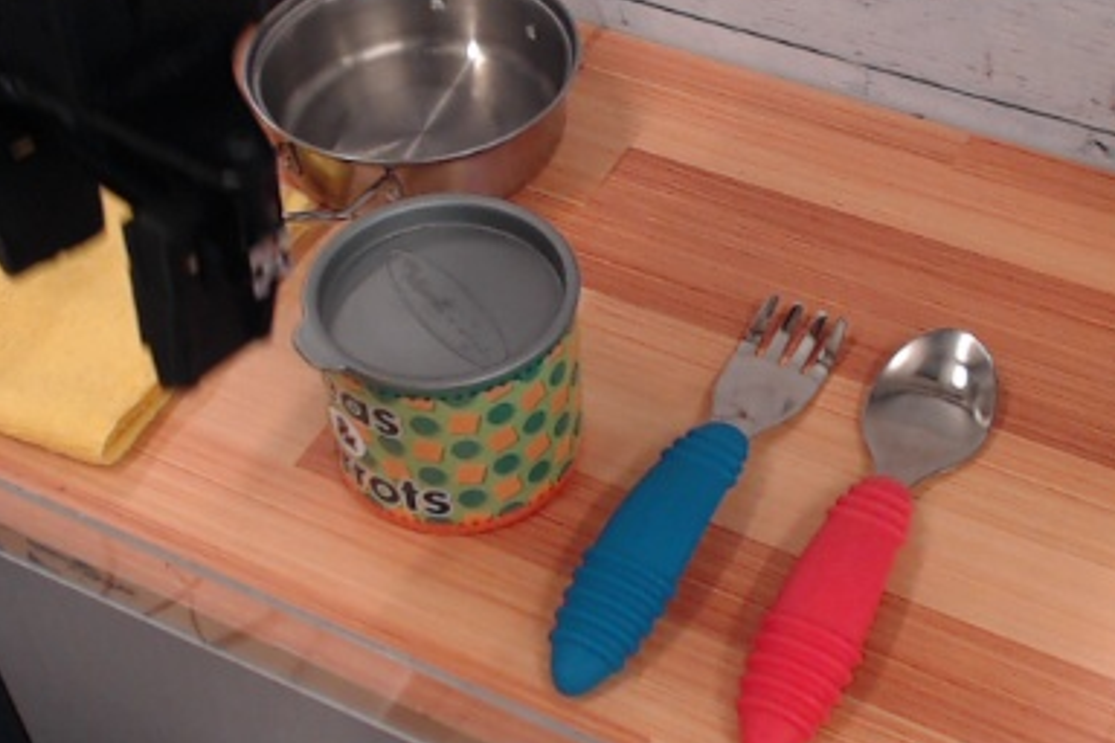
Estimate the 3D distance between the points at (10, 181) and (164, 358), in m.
0.058
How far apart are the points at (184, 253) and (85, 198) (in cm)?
8.0
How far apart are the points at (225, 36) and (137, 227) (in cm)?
4.4
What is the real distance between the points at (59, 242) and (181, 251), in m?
0.082
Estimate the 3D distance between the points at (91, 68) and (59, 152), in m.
0.038
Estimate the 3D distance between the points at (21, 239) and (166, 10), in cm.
8.2
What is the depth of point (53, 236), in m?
0.400
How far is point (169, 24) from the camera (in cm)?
34.2
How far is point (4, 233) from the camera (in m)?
0.389
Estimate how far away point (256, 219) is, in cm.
33.6
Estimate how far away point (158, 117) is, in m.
0.331
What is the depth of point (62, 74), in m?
0.331
